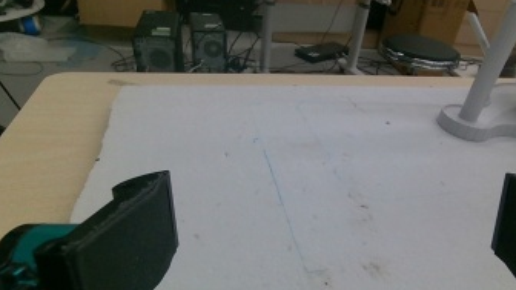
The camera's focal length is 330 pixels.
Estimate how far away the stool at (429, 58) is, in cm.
126.1
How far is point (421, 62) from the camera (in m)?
1.242
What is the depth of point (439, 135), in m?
0.358
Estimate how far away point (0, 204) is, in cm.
23.7
